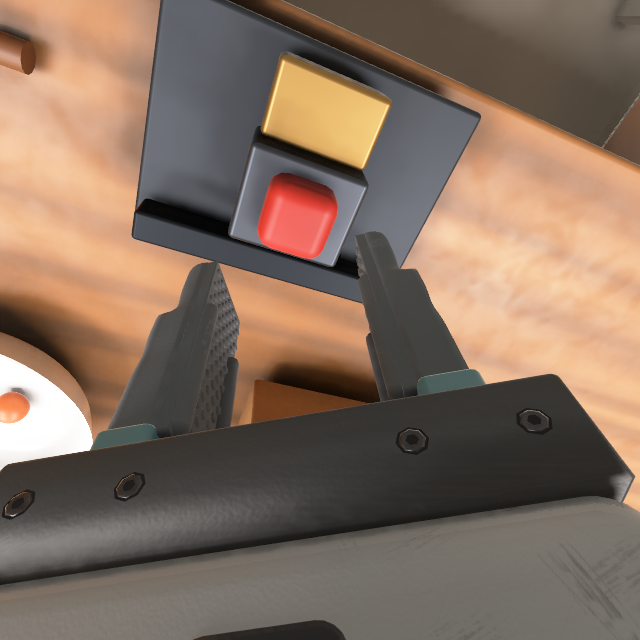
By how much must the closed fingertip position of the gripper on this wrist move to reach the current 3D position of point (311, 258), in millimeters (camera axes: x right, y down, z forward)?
(5, -16, 53)

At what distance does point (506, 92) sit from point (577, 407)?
1117 mm

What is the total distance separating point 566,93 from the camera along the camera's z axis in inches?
38.01

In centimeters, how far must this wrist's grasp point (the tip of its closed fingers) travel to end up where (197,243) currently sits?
10.5

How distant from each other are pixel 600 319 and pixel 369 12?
81.7 centimetres

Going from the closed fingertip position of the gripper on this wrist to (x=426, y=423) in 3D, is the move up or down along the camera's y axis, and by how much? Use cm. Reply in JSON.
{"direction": "down", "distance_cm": 3.0}

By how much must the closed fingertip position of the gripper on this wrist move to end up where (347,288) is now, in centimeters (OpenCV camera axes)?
(2.7, -0.5, 10.5)

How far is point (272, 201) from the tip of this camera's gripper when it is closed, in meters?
0.053

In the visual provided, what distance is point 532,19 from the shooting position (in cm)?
87.7

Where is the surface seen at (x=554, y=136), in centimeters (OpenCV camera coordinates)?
(15.0, -11.7, 26.4)

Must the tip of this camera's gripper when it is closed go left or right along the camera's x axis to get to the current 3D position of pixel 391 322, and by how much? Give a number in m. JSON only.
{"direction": "right", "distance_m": 0.027}

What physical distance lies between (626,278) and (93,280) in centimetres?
41.3

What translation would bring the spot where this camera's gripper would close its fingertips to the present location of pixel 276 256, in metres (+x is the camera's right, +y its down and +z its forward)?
(-0.016, -0.023, 0.089)

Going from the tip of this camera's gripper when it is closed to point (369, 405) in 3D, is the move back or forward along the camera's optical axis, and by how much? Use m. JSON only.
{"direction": "back", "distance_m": 0.085}

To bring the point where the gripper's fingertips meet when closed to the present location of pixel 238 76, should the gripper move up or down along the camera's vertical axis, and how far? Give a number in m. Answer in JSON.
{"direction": "up", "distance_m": 0.107}

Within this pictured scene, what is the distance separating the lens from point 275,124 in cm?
19.3

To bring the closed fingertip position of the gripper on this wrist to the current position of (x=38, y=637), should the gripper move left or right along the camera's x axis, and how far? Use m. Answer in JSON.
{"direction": "left", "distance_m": 0.023}

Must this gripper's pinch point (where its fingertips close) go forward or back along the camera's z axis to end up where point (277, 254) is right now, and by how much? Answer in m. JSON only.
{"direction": "forward", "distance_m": 0.089}

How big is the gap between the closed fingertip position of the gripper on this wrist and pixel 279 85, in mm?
96

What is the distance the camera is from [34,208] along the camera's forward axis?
27.0cm
